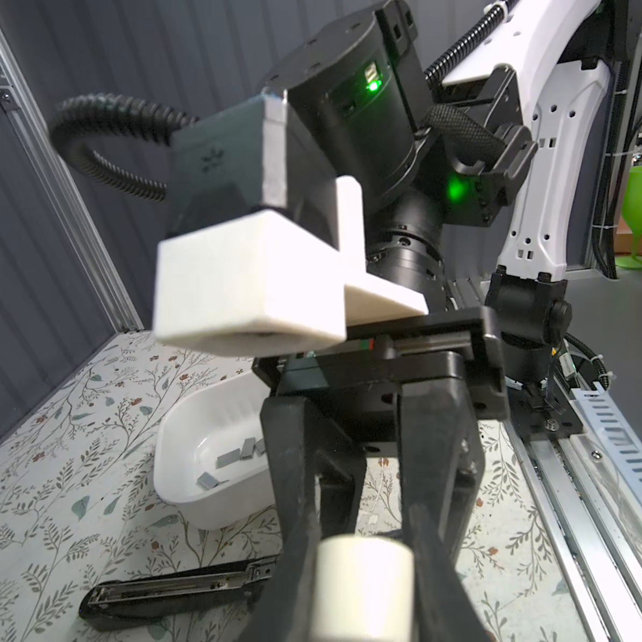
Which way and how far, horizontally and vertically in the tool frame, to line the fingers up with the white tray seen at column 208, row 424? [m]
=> Go 0.195 meters to the left and 0.236 meters down.
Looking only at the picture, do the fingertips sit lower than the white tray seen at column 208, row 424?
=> Yes.
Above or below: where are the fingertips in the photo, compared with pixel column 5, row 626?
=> The fingertips appear above pixel column 5, row 626 in the photo.
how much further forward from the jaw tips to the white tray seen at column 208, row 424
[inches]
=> About 12.0 inches along the axis.
